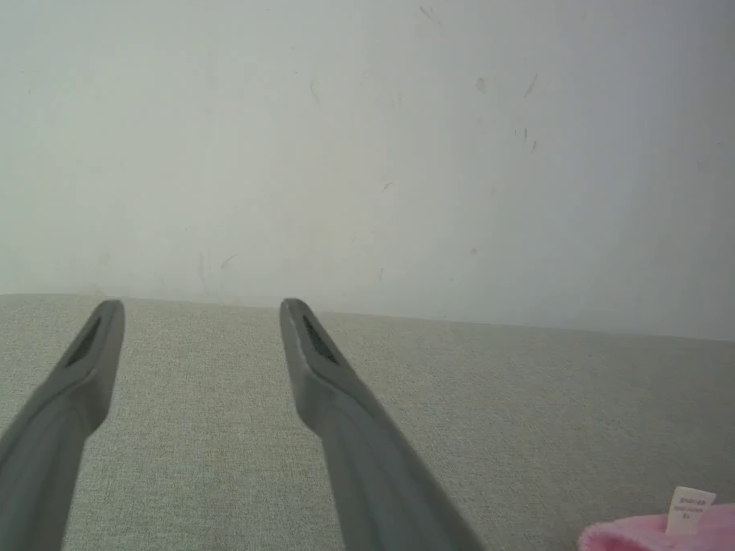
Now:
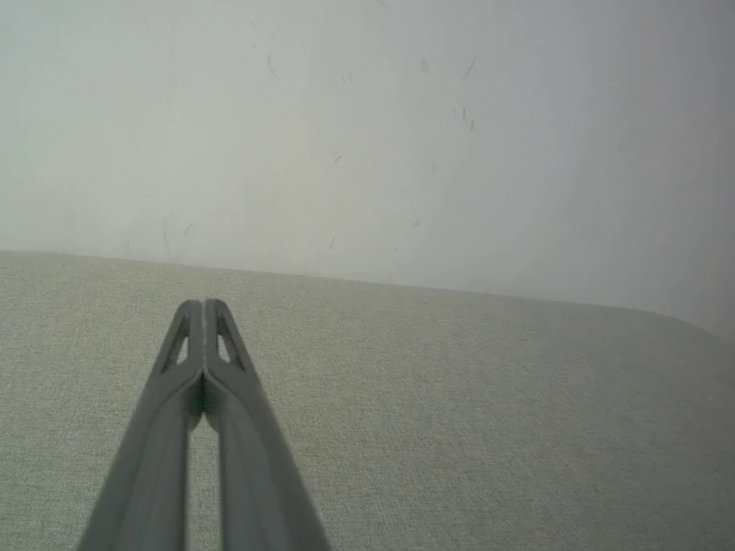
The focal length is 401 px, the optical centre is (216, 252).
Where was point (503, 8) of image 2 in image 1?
[564, 20]
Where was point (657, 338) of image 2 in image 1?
out of view
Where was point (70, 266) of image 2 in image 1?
hidden
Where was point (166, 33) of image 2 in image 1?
[201, 63]
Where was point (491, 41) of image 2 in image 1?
[552, 56]
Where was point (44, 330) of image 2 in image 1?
hidden
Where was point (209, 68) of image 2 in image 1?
[247, 97]
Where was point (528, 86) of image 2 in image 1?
[594, 102]
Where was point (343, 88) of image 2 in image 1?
[391, 112]
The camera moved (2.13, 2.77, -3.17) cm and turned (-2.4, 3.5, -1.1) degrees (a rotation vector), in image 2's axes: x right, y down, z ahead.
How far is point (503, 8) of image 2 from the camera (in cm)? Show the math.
Same point in image 1: (564, 20)
Lens distortion: too large to triangulate
Estimated depth ≈ 48.7 cm
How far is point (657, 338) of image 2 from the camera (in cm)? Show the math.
Same point in image 1: out of view, so can't triangulate
Estimated depth ≈ 45.1 cm
